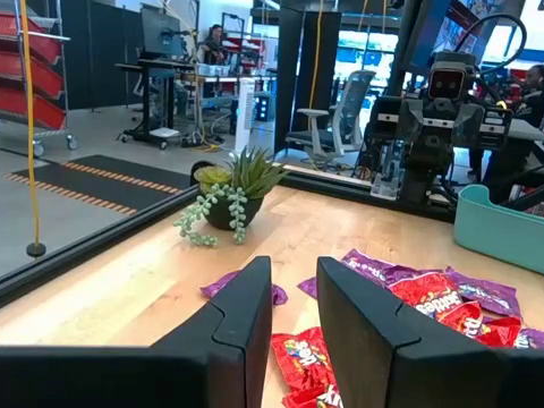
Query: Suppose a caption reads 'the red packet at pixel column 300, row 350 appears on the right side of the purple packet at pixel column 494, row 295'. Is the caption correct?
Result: no
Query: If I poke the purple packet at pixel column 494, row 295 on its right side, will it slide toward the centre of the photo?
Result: yes
